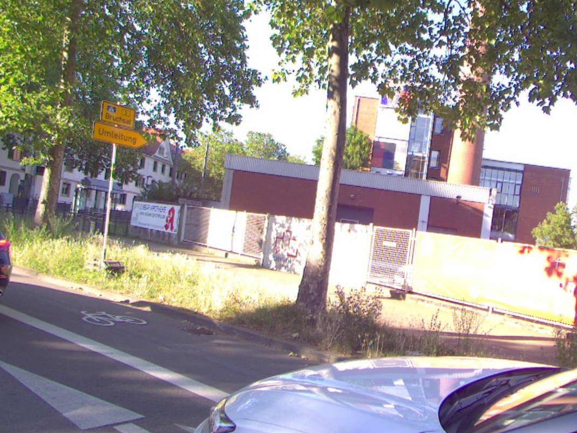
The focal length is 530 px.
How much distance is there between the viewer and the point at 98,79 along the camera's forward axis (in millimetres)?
23056

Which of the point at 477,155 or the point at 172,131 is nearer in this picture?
the point at 172,131

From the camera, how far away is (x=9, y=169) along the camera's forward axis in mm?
62219

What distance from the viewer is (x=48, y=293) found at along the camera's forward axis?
9322mm

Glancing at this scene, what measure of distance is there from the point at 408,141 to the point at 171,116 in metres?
36.8

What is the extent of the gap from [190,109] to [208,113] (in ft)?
5.13

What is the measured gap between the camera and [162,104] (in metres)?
21.3

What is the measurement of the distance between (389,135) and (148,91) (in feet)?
122

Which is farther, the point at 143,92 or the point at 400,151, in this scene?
the point at 400,151

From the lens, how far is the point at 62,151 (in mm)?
17032

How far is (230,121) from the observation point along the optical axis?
1883 centimetres

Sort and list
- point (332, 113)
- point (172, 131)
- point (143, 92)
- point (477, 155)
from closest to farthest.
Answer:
point (332, 113) < point (143, 92) < point (172, 131) < point (477, 155)

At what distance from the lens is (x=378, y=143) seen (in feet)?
177

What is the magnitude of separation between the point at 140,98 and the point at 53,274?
12991 mm

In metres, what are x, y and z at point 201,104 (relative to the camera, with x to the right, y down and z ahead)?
(-2.95, -3.77, 19.29)

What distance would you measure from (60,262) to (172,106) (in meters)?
10.8

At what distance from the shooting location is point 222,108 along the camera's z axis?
2053 cm

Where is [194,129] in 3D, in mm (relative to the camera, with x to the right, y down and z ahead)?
(-3287, -2999, 19924)

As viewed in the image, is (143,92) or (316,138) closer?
(143,92)

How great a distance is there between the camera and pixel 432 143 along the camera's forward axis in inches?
2427

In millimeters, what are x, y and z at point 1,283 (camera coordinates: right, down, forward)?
(-3266, 758, 6564)

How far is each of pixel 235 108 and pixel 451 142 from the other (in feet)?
133

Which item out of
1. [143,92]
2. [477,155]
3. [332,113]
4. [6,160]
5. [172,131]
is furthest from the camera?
[6,160]
